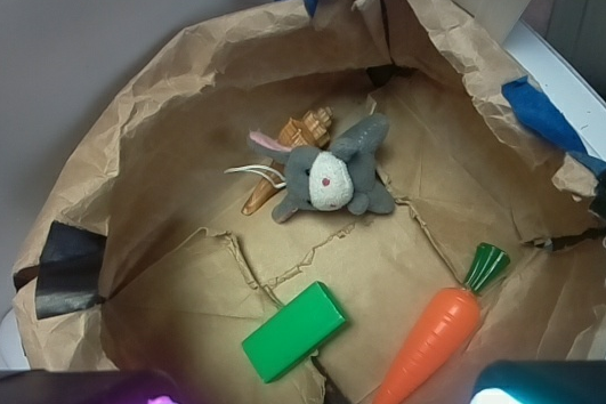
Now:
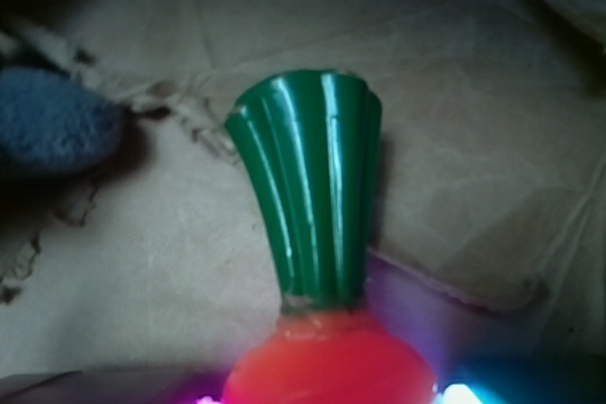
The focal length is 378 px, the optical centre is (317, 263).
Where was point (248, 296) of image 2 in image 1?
[407, 262]
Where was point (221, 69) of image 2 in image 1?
[422, 198]
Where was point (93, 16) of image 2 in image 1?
[391, 163]
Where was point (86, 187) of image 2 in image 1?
[373, 215]
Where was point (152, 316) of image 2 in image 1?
[381, 257]
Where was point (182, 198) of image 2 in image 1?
[399, 230]
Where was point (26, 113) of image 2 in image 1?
[380, 200]
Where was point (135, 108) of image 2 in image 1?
[396, 201]
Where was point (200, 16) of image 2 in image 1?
[421, 178]
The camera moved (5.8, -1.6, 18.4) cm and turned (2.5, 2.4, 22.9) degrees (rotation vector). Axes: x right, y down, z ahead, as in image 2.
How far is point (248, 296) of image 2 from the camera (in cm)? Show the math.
Same point in image 1: (407, 262)
Lens distortion: small
With the camera's turn undone = (407, 262) rotated by (-2.5, -2.4, -22.9) degrees = (387, 246)
Shift in x = 387 - 248 = 139 px
Pixels from centre = 387 - 317 = 70 px
Depth = (focal length * move right - pixels from centre * move ahead) / shift = (378 * 5.8 - 70 * 18.4) / 139 = (2192.4 - 1288) / 139 = 904.4 / 139 = 6.5 cm
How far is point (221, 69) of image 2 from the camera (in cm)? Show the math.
Same point in image 1: (422, 198)
Lens distortion: small
With the camera's turn undone = (422, 198) rotated by (-2.5, -2.4, -22.9) degrees = (375, 183)
Shift in x = 375 - 221 = 154 px
Pixels from centre = 375 - 317 = 58 px
Depth = (focal length * move right - pixels from centre * move ahead) / shift = (378 * 5.8 - 58 * 18.4) / 154 = (2192.4 - 1067.2) / 154 = 1125.2 / 154 = 7.3 cm
